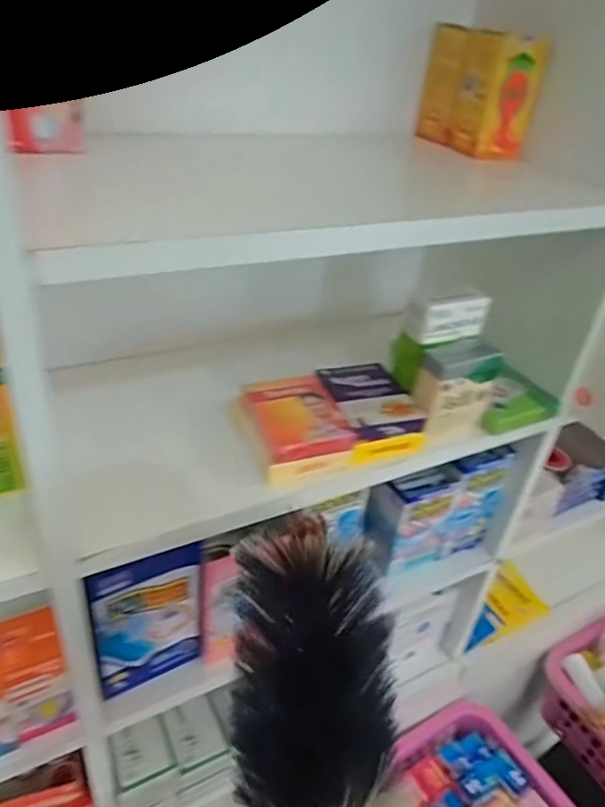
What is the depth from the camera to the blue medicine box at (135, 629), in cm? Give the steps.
Opposite edges: (199, 542), (105, 698)
Physical size across the line of sight ≈ 15.8 cm
Apparent size = √((199 - 105)² + (698 - 542)²) = 182 px
Focal length ≈ 590 px
Depth = focal length · physical size / apparent size = 590 · 15.8 / 182 = 51.2 cm
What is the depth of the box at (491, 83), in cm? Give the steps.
Opposite edges: (493, 30), (468, 156)
Physical size across the line of sight ≈ 12.4 cm
Apparent size = √((493 - 468)² + (156 - 30)²) = 128 px
Depth = focal length · physical size / apparent size = 590 · 12.4 / 128 = 57.2 cm
